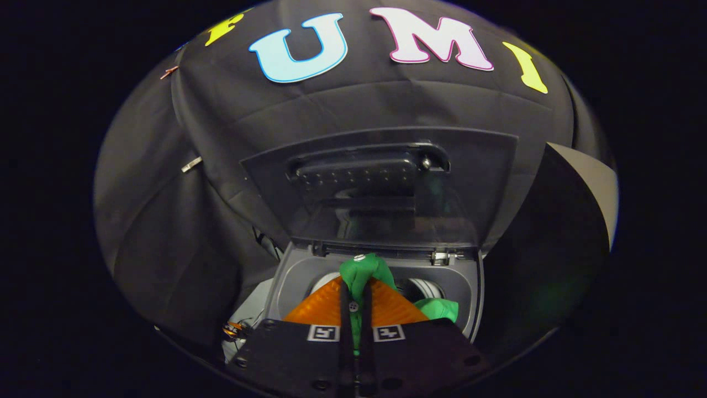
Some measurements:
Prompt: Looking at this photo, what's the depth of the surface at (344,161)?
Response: Approx. 183 mm.

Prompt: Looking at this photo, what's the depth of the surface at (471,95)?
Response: Approx. 364 mm.

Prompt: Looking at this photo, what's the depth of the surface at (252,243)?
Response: Approx. 895 mm.

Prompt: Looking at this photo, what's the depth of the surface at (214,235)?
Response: Approx. 695 mm.

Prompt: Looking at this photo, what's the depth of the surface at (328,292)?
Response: Approx. 113 mm.

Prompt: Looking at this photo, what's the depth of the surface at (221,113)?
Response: Approx. 440 mm.

